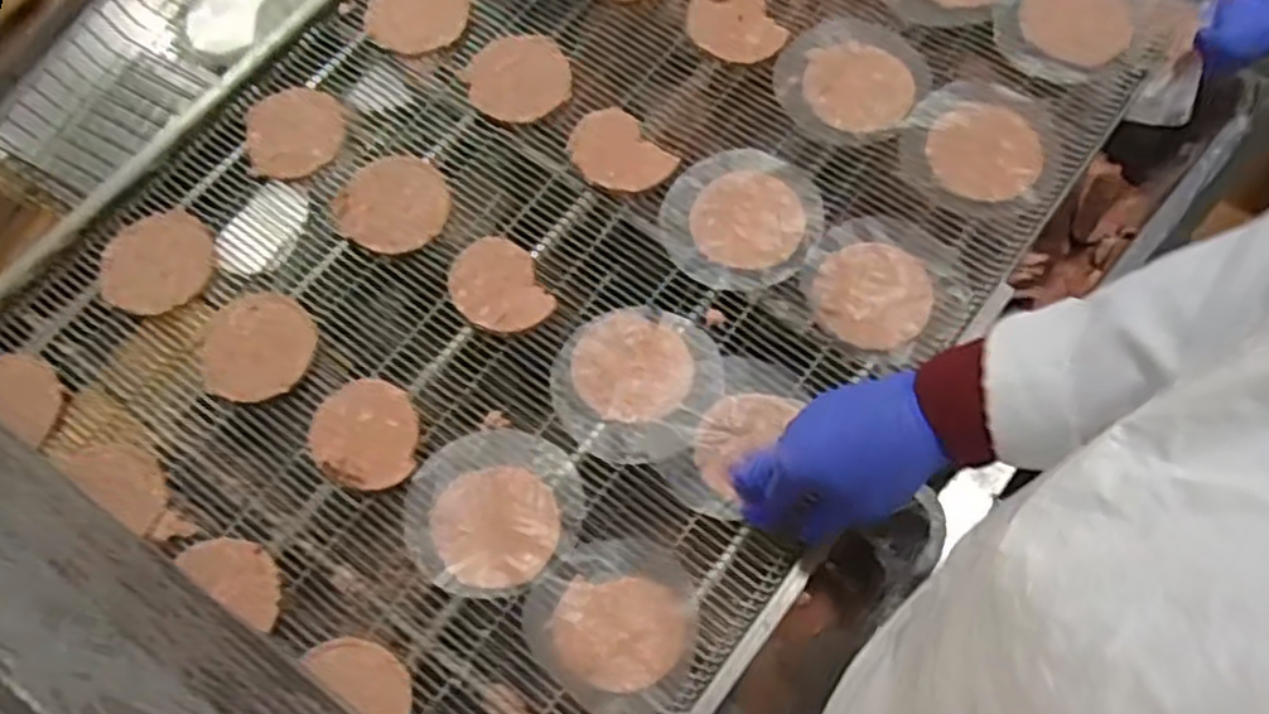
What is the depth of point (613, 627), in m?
0.57
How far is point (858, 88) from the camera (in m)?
0.69
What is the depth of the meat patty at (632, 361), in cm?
63.1
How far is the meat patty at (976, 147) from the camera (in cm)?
67.2
